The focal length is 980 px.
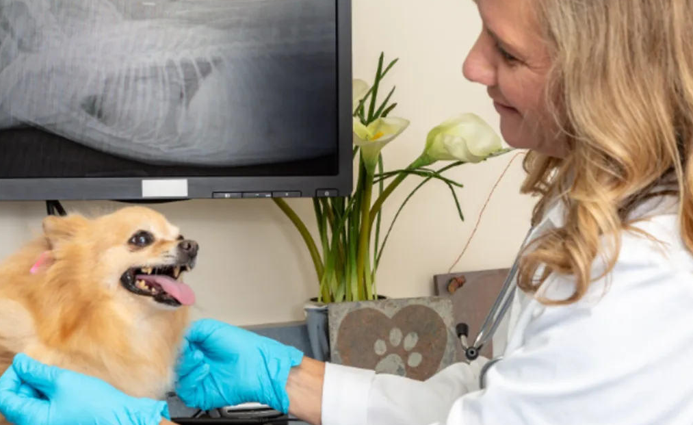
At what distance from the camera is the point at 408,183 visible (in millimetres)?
1870

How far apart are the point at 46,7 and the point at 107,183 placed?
0.28m

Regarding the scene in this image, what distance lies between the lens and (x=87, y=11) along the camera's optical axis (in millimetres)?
1499

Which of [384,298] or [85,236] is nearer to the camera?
[85,236]

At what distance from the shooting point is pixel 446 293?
185 cm

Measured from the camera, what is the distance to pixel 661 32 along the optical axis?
0.85 metres

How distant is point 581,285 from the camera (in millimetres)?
820

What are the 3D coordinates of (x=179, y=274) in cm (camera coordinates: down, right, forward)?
(8, -21, 123)

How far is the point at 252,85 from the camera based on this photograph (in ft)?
5.18

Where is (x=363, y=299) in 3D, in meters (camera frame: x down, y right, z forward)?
(0.15, 0.03, 1.73)

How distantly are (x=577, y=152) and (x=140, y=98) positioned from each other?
0.84 metres

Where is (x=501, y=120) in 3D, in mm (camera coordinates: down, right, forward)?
(-95, 160, 1009)

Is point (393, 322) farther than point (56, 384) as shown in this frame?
Yes

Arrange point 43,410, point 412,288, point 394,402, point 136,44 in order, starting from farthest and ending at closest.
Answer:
1. point 412,288
2. point 136,44
3. point 394,402
4. point 43,410

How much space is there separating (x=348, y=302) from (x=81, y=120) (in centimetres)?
52

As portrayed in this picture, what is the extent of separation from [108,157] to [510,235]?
823 mm

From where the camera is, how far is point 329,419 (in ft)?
3.94

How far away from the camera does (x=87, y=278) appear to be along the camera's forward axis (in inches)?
44.0

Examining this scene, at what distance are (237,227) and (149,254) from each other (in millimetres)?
571

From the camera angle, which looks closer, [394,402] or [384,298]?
[394,402]

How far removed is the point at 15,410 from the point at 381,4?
1.06 meters

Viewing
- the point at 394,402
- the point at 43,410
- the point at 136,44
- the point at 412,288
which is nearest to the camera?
the point at 43,410

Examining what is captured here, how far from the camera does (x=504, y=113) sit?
1.00 m
